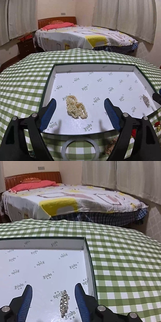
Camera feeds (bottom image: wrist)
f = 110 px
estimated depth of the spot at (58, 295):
17 cm
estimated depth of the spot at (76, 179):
224 cm
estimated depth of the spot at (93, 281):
17 cm
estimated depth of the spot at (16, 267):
21 cm
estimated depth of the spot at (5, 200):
139 cm
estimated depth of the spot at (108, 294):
18 cm
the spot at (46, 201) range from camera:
53 cm
